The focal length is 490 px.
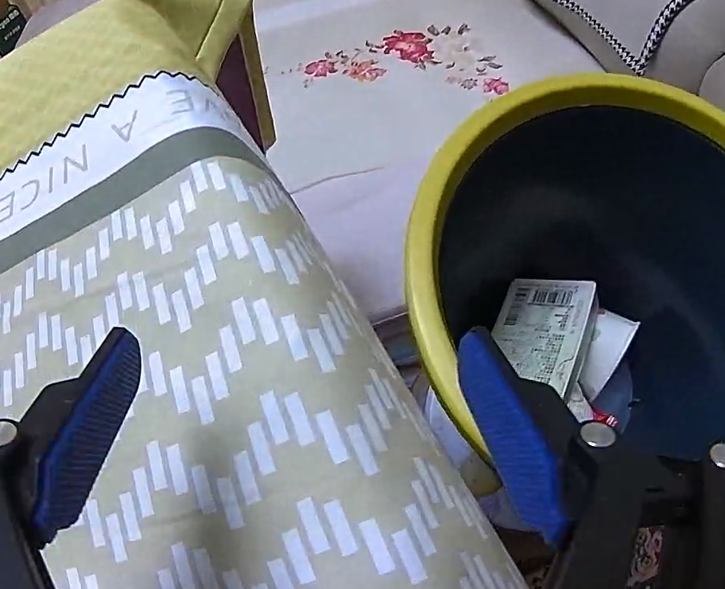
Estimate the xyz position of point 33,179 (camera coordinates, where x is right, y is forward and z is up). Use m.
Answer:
(-0.172, 0.209, 0.055)

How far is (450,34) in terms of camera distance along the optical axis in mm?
1025

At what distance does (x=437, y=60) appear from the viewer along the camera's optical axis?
98.5cm

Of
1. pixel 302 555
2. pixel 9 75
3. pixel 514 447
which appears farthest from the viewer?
pixel 9 75

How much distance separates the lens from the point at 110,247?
18.2 cm

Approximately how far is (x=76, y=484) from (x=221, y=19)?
366 mm

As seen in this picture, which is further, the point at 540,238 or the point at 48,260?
the point at 540,238

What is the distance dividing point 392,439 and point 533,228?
22.7 cm

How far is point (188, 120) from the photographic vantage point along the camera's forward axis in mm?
207

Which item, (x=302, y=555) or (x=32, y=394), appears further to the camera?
(x=32, y=394)

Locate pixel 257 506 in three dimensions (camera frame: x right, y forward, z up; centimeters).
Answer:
(-2.8, 13.1, -6.3)

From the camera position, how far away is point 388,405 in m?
0.16

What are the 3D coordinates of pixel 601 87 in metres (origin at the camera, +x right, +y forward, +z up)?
(0.142, 0.239, 0.110)

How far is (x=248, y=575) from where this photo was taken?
0.12 meters

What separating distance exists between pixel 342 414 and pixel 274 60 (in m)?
1.14

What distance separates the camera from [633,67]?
2.372 ft

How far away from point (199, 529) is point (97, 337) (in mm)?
82

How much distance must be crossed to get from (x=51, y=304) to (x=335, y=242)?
2.103 feet

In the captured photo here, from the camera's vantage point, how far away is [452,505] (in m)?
0.14

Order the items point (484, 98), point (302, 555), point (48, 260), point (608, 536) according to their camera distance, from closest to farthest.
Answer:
point (608, 536) → point (302, 555) → point (48, 260) → point (484, 98)

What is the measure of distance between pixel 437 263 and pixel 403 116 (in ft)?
2.56

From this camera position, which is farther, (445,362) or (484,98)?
(484,98)

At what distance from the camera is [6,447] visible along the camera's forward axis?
2.50 inches
